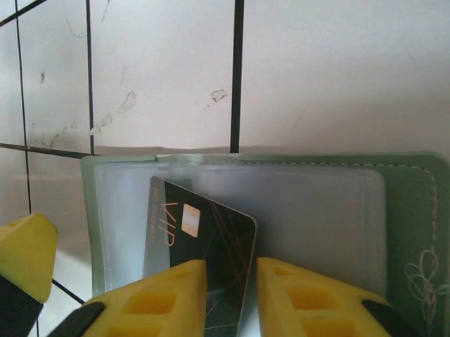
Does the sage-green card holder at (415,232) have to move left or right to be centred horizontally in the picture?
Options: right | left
left

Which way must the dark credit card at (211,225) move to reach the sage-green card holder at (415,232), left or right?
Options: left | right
right

